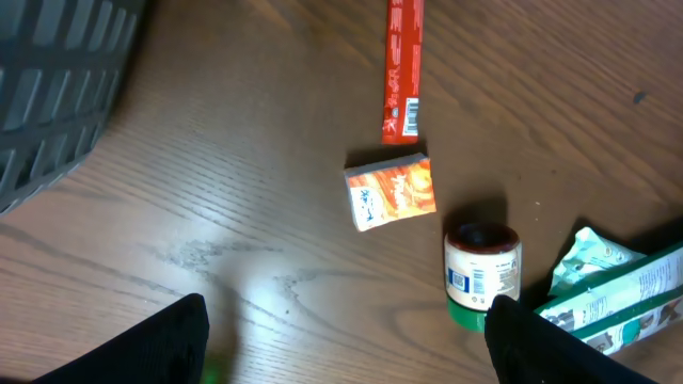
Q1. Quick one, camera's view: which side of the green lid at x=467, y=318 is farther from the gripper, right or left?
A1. Right

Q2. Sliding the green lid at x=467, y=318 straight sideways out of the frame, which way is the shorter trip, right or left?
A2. Right

